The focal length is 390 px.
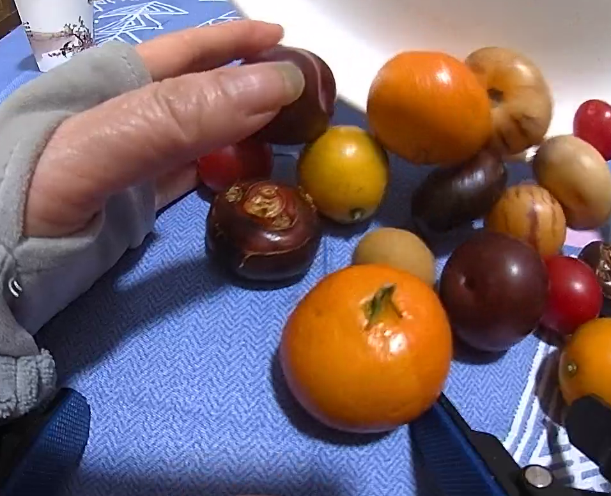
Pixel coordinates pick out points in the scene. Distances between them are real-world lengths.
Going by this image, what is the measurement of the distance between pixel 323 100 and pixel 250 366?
9.4 centimetres

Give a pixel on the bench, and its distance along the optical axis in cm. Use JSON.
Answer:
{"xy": [161, 350], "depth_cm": 11.4}

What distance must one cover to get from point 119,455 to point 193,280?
0.06 m

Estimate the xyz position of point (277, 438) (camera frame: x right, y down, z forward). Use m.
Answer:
(-0.007, 0.054, 0.102)

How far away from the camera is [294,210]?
128mm

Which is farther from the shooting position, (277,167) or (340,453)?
(277,167)

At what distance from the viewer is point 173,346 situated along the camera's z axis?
115 millimetres

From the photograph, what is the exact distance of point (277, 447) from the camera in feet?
0.33

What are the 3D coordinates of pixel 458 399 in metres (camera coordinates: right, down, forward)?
(0.052, 0.048, 0.116)

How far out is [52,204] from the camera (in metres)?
0.07

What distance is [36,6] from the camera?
0.20 meters

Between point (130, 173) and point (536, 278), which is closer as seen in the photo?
point (130, 173)

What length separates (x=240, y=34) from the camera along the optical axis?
12.8 cm

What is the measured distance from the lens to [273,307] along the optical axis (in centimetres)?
13.0

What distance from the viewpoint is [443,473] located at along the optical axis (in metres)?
0.09

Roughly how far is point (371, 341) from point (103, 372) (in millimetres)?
82

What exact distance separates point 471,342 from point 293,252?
0.07 m

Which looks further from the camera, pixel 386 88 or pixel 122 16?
pixel 122 16
